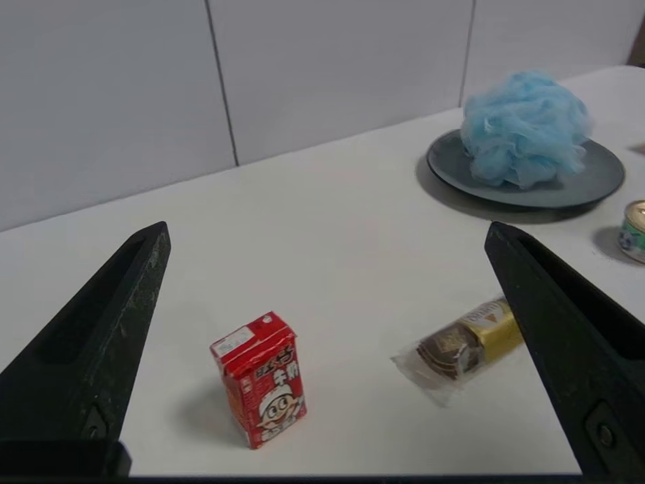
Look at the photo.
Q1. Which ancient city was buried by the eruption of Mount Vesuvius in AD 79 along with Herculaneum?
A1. Pompeii

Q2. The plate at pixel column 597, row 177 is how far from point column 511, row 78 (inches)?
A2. 6.1

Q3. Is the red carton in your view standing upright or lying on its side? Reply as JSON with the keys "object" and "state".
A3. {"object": "red carton", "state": "upright"}

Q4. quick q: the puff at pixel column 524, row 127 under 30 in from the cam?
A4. Yes.

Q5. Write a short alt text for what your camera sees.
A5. A robot gripper faces a white table holding a few packaged items and a plate with a fluffy mesh puff on it.

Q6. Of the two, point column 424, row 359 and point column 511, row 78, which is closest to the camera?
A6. point column 424, row 359

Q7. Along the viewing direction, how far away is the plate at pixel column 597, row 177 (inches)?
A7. 21.0

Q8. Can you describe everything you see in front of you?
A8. I'm looking at a white tabletop with pale panels behind it, and the two dark fingers of my gripper show at the left and right. A small red carton with a cartoon face stands near the front, and a clear-and-gold wrapped package of round brown items lies by the right finger. Further back, a light blue mesh puff rests on a grey plate, with a small tin at the right edge.

